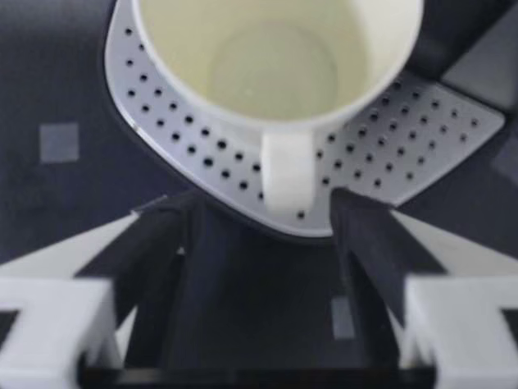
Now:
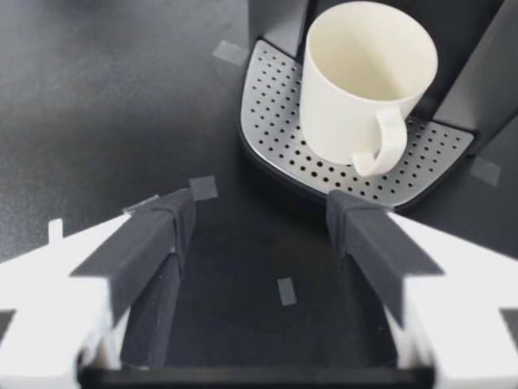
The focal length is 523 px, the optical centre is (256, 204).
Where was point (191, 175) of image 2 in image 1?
[43, 118]
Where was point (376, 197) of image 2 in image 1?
[305, 213]
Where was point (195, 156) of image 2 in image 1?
[54, 86]
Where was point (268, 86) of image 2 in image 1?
out of view
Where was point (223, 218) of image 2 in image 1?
[80, 196]
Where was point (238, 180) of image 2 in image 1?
[114, 136]
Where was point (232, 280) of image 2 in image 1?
hidden
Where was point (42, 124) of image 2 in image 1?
out of view
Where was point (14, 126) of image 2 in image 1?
out of view
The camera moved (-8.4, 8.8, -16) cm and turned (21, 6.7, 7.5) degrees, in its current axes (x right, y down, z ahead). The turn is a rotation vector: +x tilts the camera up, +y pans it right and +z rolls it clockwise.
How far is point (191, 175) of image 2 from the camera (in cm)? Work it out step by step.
Match in image 1: (43, 118)
Lens distortion: small
With the camera's turn undone = (43, 118) rotated by (-21, -6.7, -7.5) degrees = (-34, 348)
Shift in x = -34 − 191 = -225 px
Pixels from centre = -34 − 256 = -290 px
Depth = (focal length × move right − pixels from centre × move ahead) ÷ shift = (523 × (-8.4) − (-290) × (-16)) ÷ (-225) = (-4393.2 − 4640) ÷ (-225) = -9033.2 ÷ (-225) = 40.1 cm
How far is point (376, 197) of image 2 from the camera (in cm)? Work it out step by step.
Match in image 1: (305, 213)
Lens distortion: small
With the camera's turn undone = (305, 213) rotated by (-21, -6.7, -7.5) degrees = (259, 411)
Shift in y = 411 − 197 = 214 px
Pixels from centre = 411 − 204 = 207 px
Depth = (focal length × move down − pixels from centre × move ahead) ÷ shift = (523 × 8.8 − 207 × (-16)) ÷ 214 = (4602.4 − (-3312)) ÷ 214 = 7914.4 ÷ 214 = 37.0 cm
